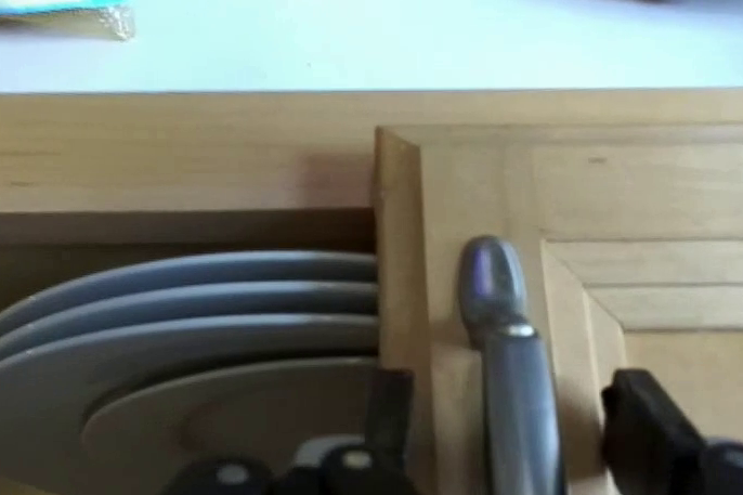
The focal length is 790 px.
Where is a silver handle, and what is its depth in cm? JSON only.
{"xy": [525, 483], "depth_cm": 14.5}
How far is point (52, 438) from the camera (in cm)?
28.8
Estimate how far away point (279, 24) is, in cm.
64.0
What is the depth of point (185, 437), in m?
0.28
